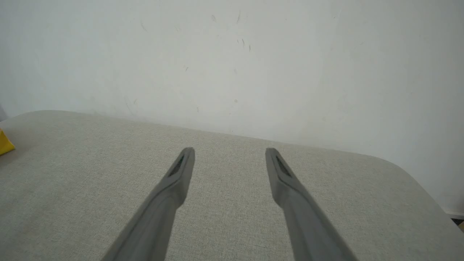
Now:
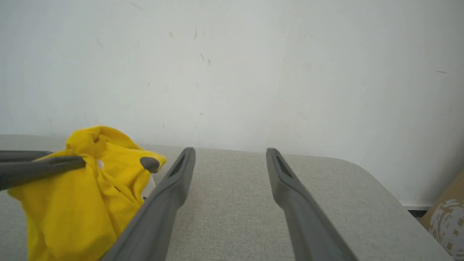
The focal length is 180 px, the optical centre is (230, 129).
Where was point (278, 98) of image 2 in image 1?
[318, 89]
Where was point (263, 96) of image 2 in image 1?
[302, 87]
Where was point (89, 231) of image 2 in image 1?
hidden
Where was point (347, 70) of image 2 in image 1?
[398, 64]
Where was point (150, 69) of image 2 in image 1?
[189, 54]
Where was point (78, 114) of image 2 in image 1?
[118, 94]
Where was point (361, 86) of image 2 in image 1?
[412, 82]
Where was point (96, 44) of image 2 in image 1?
[139, 26]
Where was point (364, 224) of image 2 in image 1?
[406, 229]
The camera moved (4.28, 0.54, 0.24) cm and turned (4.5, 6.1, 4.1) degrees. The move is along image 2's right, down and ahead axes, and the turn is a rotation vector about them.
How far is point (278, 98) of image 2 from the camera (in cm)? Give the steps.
In image 1: (318, 89)
Lens distortion: small
With the camera's turn undone = (318, 89) rotated by (-4.5, -6.1, -4.1) degrees = (292, 100)
Parallax in x = 292 - 278 = 14 px
Pixels from centre = 292 - 230 = 62 px
Depth = (focal length * move right - pixels from centre * move ahead) / parallax = (180 * 4.28 - 62 * 0.24) / 14 = (770.4 - 14.88) / 14 = 755.52 / 14 = 54.0 cm
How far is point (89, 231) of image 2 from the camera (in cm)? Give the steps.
In image 1: hidden, so can't triangulate
Depth by eye ≈ 14.1 cm
